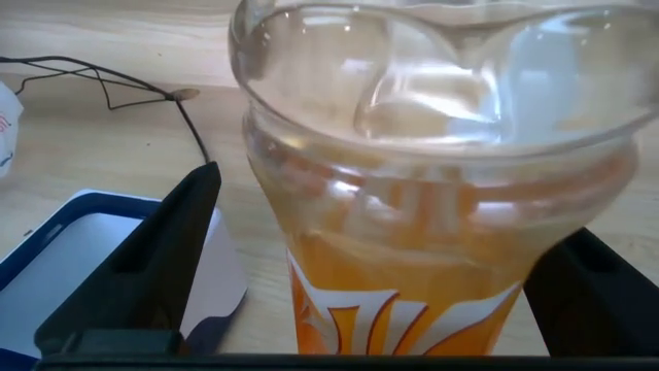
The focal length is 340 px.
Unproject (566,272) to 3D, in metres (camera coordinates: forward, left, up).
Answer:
(0.080, -0.058, -0.021)

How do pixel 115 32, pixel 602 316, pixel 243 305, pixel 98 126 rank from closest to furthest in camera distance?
pixel 602 316 < pixel 243 305 < pixel 98 126 < pixel 115 32

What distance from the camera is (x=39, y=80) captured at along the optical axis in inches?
21.84

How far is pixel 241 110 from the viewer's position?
0.427 metres

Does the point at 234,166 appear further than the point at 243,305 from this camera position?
Yes

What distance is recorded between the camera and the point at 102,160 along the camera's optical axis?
1.168ft

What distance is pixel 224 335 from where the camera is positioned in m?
0.194

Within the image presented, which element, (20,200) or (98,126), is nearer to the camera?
(20,200)

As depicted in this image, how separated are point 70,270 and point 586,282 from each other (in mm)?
198

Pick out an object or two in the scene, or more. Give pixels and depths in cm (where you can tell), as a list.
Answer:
- bottle (432,206)
- scanner (62,258): 16.2 cm

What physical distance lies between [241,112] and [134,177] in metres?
0.151

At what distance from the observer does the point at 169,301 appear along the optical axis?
0.082 m

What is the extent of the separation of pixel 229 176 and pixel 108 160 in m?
0.147

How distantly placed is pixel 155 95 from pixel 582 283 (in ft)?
1.781

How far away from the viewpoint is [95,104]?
47.5cm

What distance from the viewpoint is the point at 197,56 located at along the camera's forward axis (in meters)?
0.488

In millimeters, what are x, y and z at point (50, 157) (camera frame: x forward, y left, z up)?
(367, 303, 32)

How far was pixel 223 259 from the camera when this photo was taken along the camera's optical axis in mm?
178
